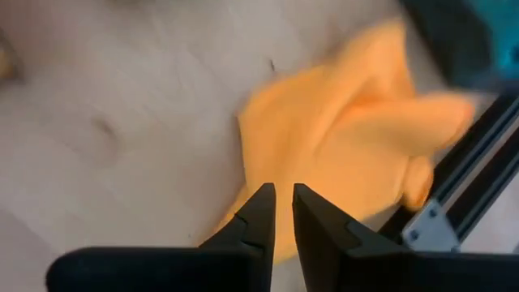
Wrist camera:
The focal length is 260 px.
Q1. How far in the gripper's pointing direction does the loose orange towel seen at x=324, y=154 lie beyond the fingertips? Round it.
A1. 9 centimeters

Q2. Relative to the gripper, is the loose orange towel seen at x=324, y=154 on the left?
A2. no

